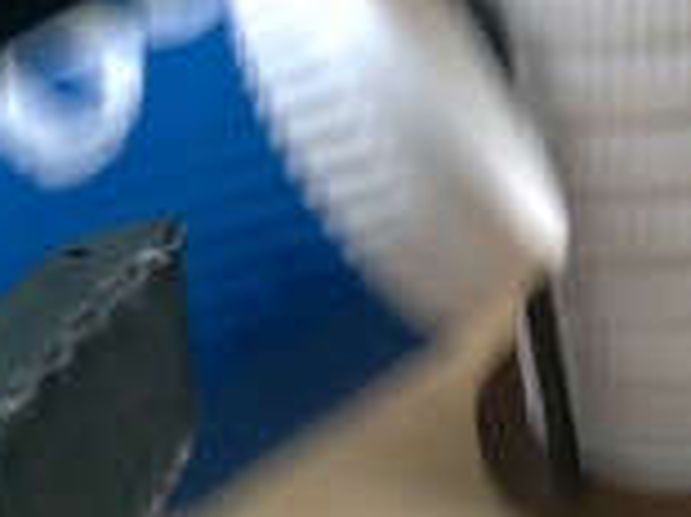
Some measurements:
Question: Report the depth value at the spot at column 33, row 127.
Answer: 0.119m from the camera.

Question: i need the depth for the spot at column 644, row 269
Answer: Maybe 0.186m.

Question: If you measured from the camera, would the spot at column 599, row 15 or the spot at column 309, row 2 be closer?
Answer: It looks like the spot at column 309, row 2 is nearer.

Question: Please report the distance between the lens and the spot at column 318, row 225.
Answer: I'd estimate 0.110m.

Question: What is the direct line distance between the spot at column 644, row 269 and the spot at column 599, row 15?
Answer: Around 0.052m.

